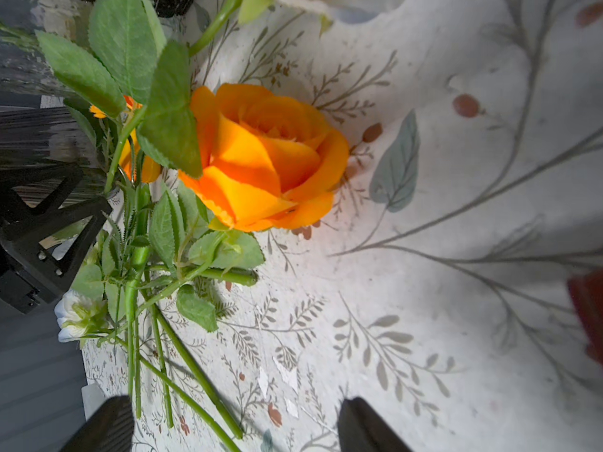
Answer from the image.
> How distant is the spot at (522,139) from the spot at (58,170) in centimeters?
Best guess: 32.7 centimeters.
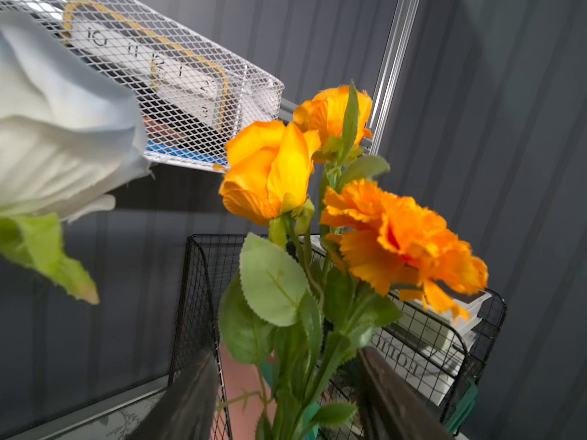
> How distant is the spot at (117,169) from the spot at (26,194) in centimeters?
Best guess: 2.4 centimeters.
